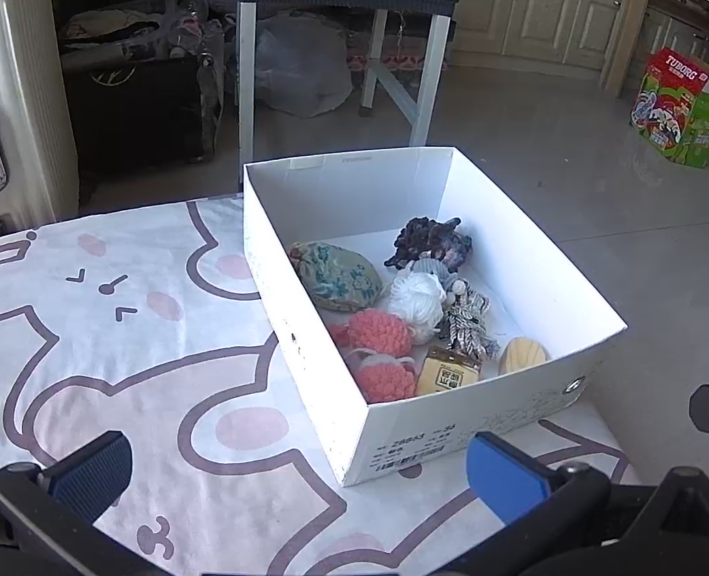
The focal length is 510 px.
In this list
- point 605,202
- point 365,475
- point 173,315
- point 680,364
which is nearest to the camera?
point 365,475

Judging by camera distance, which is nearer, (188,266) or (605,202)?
(188,266)

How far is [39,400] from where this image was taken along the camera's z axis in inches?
15.51

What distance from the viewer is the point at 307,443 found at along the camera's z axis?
38.9 centimetres

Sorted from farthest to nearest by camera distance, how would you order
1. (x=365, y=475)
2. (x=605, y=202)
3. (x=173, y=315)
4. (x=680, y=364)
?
(x=605, y=202)
(x=680, y=364)
(x=173, y=315)
(x=365, y=475)

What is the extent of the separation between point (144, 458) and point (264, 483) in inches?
4.02

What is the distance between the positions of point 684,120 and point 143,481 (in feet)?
5.00

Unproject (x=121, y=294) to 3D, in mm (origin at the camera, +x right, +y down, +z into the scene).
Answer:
(-247, 6, 497)

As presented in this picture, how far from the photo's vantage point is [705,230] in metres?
1.02

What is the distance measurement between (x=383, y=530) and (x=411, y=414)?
9.7 cm

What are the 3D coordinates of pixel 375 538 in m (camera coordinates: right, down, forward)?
(0.019, 0.180, 0.333)

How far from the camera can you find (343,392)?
32.2 cm

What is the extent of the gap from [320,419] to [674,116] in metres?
1.40

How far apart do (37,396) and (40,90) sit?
31.0 centimetres

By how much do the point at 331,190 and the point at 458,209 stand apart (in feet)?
0.46

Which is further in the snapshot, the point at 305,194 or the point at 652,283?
the point at 652,283

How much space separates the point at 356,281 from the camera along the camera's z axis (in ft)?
1.63

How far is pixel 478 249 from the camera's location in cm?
52.7

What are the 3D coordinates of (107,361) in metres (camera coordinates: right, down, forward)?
(-0.234, 0.069, 0.437)

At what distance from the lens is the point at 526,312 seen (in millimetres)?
479

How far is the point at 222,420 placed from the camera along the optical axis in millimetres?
403

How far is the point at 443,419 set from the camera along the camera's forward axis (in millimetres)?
345

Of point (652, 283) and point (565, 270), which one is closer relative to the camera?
point (565, 270)
